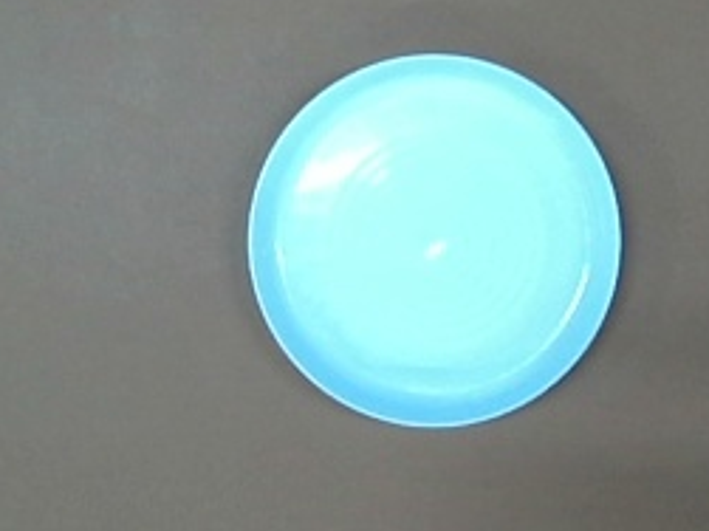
The true width of the blue plate is 18.7 centimeters.
Relative to the camera, the blue plate sits at a depth of 55.8 centimeters.
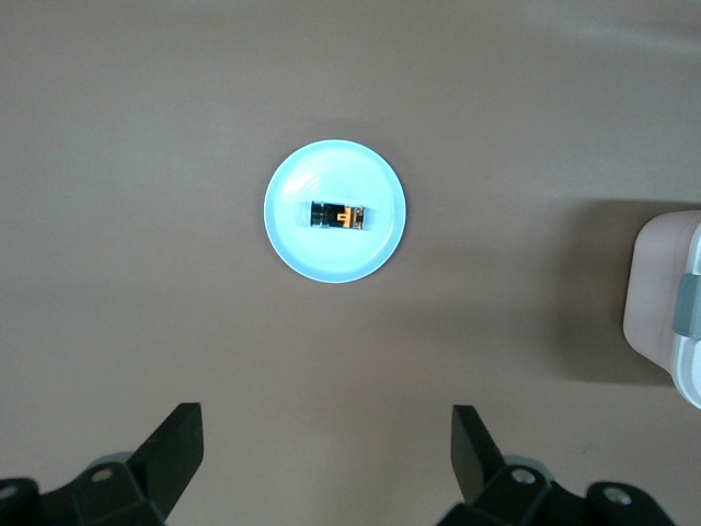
Relative to the camera, the blue plate sits at a depth of 57.0 centimeters.
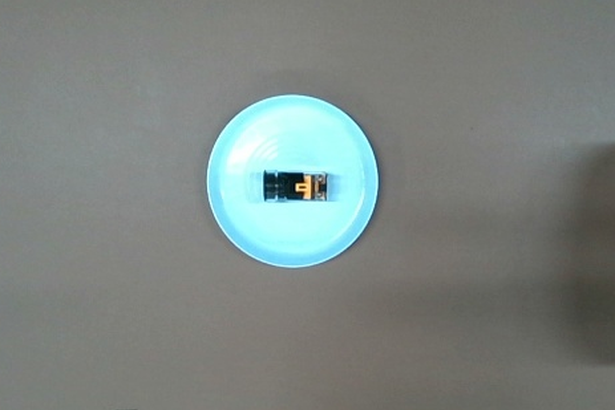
Relative to the camera, the plate sits at a depth of 57.7 centimeters.
